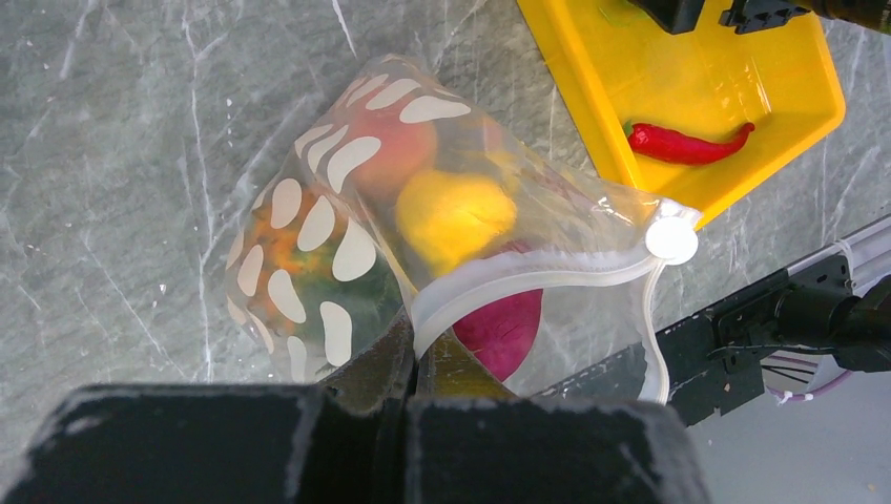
**Tell me the sideways offset of the red chili at (657, 142) relative to the end effector. Report lengths in cm.**
right by 19.9 cm

**Compute the distance along the gripper's forward axis from the finger tips to the yellow tray at (700, 81). Report lengths in cm.**
33.9 cm

**Do you need to move left to be aligned with the yellow tray at (700, 81)?**
nope

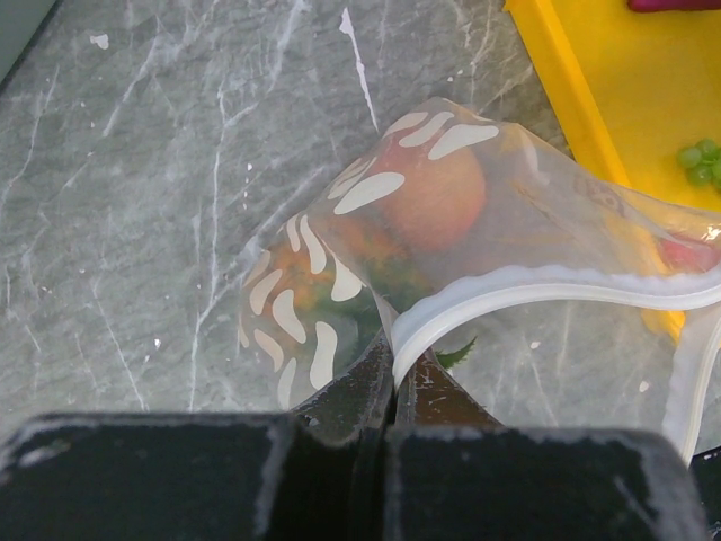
**Tell me the sideways offset of the yellow tray at (660, 79) relative to the end effector. Report lengths in cm.**
right by 21.2 cm

**Compute the distance along the gripper's forward axis from the finger tips to the yellow tray at (660, 79). Report lengths in cm.**
32.7 cm

